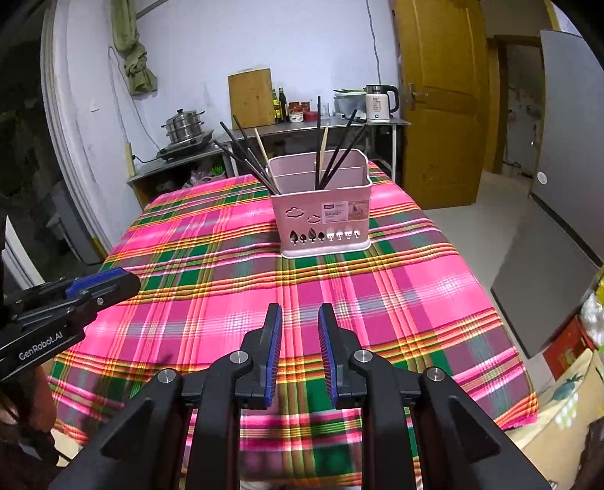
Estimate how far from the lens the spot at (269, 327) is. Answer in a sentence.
The depth is 0.099 m.
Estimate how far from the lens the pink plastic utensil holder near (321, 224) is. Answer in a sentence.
The depth is 0.353 m.
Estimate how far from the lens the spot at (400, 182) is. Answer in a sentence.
The depth is 1.618 m.
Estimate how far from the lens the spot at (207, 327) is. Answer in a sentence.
The depth is 0.291 m.
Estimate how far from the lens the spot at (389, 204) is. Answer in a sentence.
The depth is 0.480 m.
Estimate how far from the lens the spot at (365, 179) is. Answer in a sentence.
The depth is 0.340 m.
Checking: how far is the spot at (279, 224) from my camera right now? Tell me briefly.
Roughly 0.355 m from the viewpoint.
